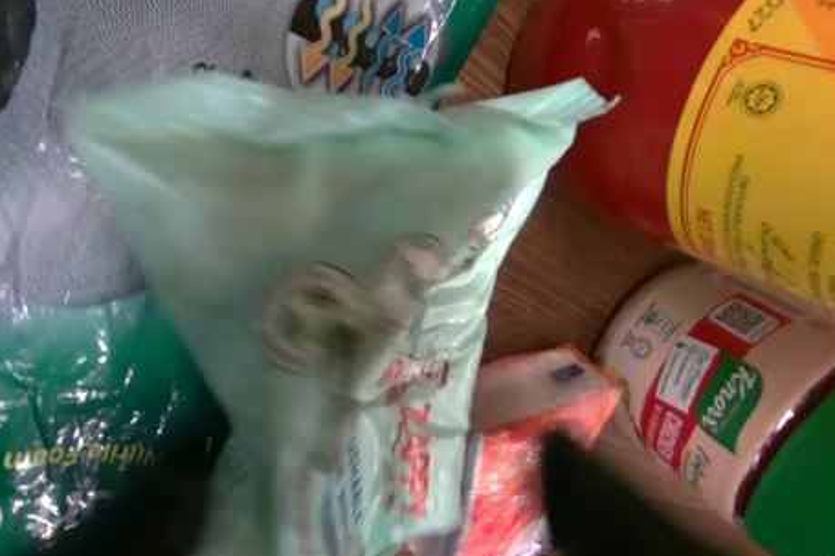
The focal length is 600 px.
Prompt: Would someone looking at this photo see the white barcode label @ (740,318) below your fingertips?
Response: no

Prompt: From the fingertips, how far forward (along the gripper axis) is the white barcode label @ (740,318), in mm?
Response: 78 mm

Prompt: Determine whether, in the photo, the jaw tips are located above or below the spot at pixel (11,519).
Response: above

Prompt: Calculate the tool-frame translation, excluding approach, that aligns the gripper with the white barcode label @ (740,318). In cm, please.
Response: right 10.8 cm; down 2.7 cm

